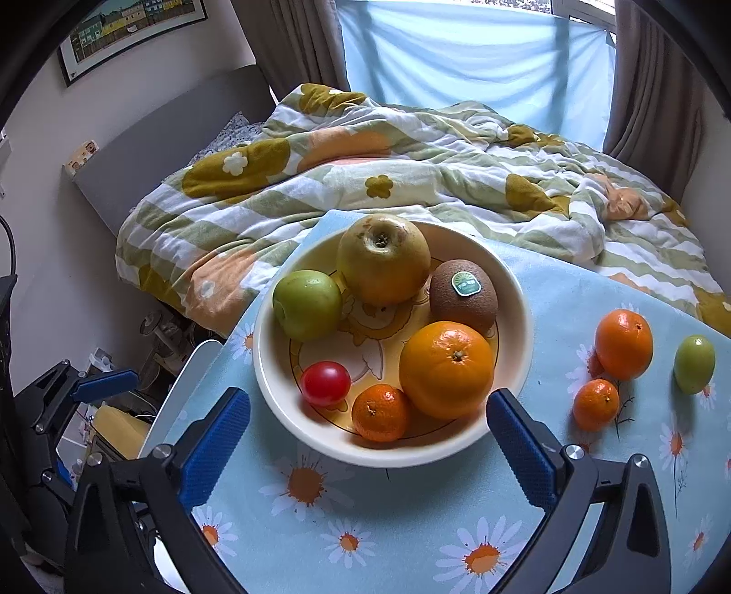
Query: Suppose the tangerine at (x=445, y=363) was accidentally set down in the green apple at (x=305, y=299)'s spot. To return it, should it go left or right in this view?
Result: Right.
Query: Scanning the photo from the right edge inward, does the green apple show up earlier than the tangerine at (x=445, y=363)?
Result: No.
